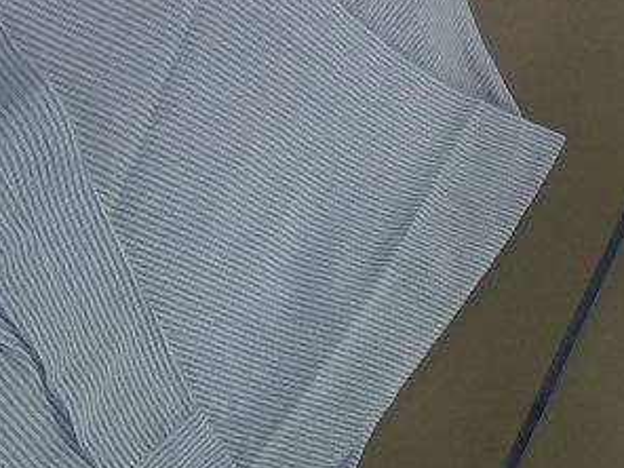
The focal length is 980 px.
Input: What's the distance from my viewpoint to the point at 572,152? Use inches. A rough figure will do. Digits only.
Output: 21
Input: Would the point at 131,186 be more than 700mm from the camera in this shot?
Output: nope
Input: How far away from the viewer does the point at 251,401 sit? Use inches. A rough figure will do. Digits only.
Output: 15
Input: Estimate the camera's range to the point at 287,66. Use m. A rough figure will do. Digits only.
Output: 0.39
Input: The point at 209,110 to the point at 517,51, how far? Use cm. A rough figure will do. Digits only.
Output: 19
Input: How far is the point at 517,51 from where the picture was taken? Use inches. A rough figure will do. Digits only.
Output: 19
